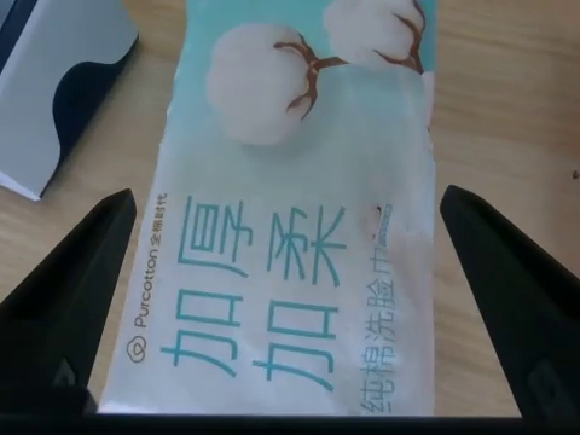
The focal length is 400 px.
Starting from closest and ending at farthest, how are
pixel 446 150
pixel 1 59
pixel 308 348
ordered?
pixel 308 348
pixel 1 59
pixel 446 150

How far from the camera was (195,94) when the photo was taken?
14.7 cm

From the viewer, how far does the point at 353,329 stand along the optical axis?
124 millimetres

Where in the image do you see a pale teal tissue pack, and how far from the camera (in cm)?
[299, 181], 13.6 cm

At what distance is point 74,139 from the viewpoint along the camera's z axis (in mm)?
207

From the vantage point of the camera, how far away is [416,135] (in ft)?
0.47

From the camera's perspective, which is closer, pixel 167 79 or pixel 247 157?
pixel 247 157

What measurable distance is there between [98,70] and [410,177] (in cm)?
17.1

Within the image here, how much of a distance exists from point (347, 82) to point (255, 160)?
45 millimetres

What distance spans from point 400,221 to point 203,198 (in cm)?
6.7

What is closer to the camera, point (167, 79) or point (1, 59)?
point (1, 59)

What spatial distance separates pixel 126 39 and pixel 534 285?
22.8 centimetres

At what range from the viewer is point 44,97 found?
176 mm

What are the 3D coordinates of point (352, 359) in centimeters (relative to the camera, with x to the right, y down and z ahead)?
(1.9, 4.3, 12.2)

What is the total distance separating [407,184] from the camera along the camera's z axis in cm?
13.9

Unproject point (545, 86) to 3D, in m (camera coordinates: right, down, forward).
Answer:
(0.143, -0.073, 0.228)

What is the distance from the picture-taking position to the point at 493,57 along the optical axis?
23.3cm

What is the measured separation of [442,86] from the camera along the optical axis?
0.23 m
